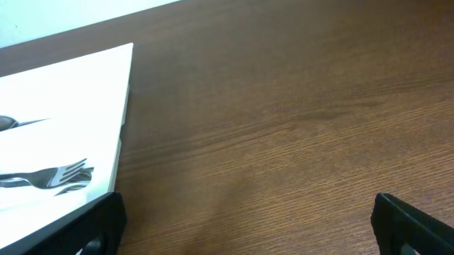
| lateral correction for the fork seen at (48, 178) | left |
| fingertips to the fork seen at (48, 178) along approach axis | 0.152 metres |
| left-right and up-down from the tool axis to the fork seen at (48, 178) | 0.218 metres to the left, then 0.115 metres down |
